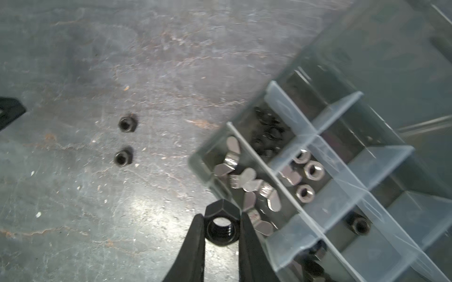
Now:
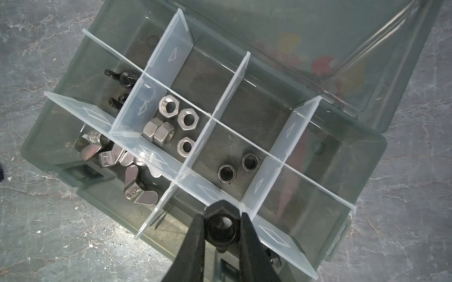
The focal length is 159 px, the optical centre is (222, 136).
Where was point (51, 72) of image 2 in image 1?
[197, 87]
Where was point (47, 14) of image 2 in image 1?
[207, 38]
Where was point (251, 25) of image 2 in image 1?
[384, 106]
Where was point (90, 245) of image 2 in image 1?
hidden
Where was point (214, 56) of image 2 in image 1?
[346, 123]
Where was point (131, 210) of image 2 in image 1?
hidden
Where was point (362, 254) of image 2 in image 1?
out of view
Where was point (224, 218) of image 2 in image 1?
moved
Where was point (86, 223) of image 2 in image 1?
hidden
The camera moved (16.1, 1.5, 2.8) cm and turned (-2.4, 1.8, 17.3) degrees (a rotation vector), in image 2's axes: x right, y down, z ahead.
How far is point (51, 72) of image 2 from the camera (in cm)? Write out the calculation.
In image 1: (197, 87)
Lens distortion: small
Without the rotation = (197, 87) rotated by (2.4, -1.8, -17.3) degrees = (177, 90)
Parallax in x = 177 - 51 = 126 px
Pixels from centre = 177 - 222 = -45 px
Depth = (focal length * move right - pixels from centre * move ahead) / parallax = (159 * 16.1 - (-45) * 2.8) / 126 = (2559.9 - (-126)) / 126 = 2685.9 / 126 = 21.3 cm
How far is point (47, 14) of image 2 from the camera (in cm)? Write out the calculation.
In image 1: (207, 38)
Lens distortion: small, but non-square pixels can throw off triangulation
Estimated depth ~ 21.1 cm
